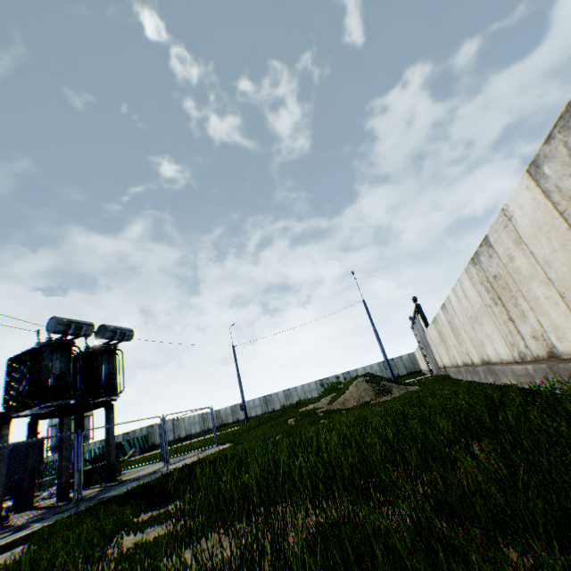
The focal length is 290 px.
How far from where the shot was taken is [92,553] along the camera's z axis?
3.94m

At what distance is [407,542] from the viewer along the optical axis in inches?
97.7

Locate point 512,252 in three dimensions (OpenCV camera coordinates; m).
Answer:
(4.64, -0.68, 5.83)

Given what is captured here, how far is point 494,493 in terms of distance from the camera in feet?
8.75

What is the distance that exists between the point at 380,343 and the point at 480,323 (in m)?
14.6

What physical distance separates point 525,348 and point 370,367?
4187cm

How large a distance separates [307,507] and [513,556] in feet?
7.82

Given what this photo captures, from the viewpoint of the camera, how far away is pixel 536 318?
233 inches

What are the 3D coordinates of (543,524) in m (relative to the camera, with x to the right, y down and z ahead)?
(1.93, 1.78, 2.13)

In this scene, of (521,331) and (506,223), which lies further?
(521,331)

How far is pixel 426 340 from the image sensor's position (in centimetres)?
2533

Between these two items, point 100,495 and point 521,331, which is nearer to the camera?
point 521,331

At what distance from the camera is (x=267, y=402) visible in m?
51.0

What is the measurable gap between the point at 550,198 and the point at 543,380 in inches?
182

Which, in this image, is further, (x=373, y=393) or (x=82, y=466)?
(x=373, y=393)

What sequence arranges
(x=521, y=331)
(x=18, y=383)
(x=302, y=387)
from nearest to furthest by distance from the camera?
(x=521, y=331)
(x=18, y=383)
(x=302, y=387)

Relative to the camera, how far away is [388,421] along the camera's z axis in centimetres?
764

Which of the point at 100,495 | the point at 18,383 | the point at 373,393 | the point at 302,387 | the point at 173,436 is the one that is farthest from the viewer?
the point at 302,387

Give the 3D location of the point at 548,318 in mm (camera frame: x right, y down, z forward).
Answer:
(5062, 627, 5500)

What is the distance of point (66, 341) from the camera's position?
13.7 m

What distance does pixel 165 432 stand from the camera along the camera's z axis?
1266cm

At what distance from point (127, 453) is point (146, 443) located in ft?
11.6

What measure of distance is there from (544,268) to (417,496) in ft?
15.5
